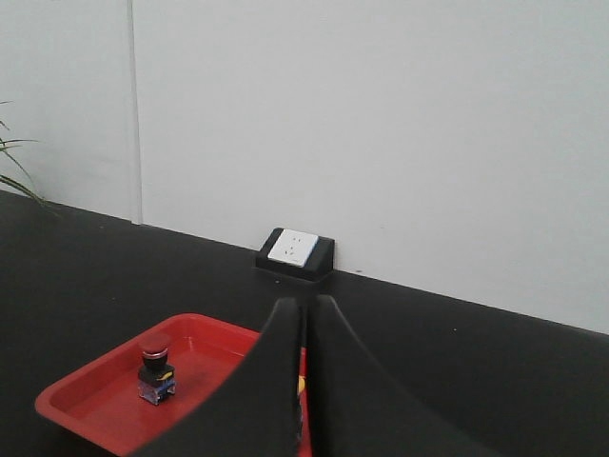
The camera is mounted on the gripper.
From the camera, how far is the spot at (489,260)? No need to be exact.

About 87 centimeters.

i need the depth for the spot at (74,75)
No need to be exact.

About 126 centimeters.

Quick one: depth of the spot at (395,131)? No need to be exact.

About 90 centimeters.

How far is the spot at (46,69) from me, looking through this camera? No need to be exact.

About 131 centimeters.

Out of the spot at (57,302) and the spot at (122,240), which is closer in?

The spot at (57,302).

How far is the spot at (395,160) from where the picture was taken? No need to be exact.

About 91 centimeters.

